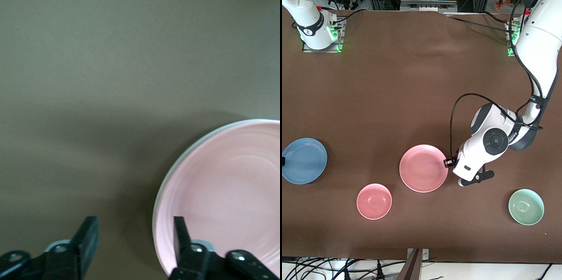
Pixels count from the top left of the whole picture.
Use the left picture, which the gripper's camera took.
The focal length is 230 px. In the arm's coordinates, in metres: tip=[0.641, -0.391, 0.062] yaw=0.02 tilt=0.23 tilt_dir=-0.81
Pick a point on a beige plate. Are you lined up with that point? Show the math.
Beige plate: pixel (166, 182)
Where the gripper would land: (127, 188)
Gap right in the picture ≈ 0.035 m
Gap up in the picture ≈ 0.011 m
Picture right, in the arm's axes = (cos(yaw), sin(yaw)) = (cos(0.02), sin(0.02)) = (1.000, 0.020)
Picture up, in the arm's axes = (-sin(yaw), cos(yaw)) = (-0.020, 1.000)
Move = gap right × picture right + gap up × picture up = 0.035 × (1.000, 0.020) + 0.011 × (-0.020, 1.000) = (0.035, 0.012) m
New position = tip + move = (0.641, -0.391) + (0.035, 0.012) = (0.676, -0.379) m
Distance to move = √(0.035² + 0.012²) = 0.037 m
Lined up (within 0.02 m)? 0.037 ≥ 0.02, so no
